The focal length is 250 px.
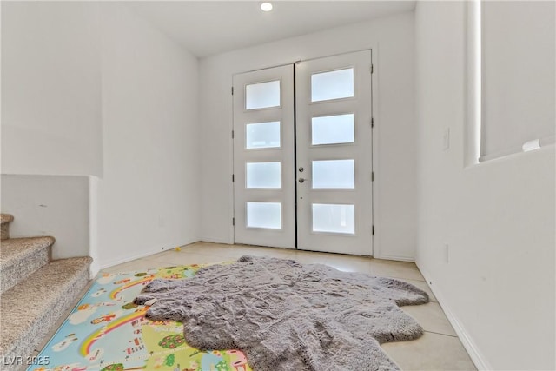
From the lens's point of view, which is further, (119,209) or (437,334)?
(119,209)

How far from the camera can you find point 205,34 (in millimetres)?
3027

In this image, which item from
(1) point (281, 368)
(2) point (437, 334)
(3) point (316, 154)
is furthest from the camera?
(3) point (316, 154)

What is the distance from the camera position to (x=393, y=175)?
2.62 meters

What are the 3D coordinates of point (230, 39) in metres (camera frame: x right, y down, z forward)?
(-0.60, -1.86, 3.12)

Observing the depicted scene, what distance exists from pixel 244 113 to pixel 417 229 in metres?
2.48

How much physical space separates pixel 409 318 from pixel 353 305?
31 centimetres

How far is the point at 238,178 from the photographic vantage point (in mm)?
3338

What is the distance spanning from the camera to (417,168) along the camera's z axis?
246 centimetres

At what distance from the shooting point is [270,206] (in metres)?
3.20

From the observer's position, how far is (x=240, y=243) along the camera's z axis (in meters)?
3.31

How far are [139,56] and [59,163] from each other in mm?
1422

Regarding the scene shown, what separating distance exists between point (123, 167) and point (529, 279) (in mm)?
2989

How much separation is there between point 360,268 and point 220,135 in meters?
2.44

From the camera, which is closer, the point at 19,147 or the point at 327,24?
the point at 19,147

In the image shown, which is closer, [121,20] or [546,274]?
[546,274]

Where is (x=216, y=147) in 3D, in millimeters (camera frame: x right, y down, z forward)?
(-865, -540, 3463)

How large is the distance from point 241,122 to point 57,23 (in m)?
1.94

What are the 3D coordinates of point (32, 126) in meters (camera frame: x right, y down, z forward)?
(-2.02, -0.49, 2.01)

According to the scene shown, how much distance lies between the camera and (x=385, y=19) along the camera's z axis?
2656mm

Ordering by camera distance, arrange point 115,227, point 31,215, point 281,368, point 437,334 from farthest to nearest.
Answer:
point 115,227
point 31,215
point 437,334
point 281,368

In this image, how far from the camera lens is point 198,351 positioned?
113cm

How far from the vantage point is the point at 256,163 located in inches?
128
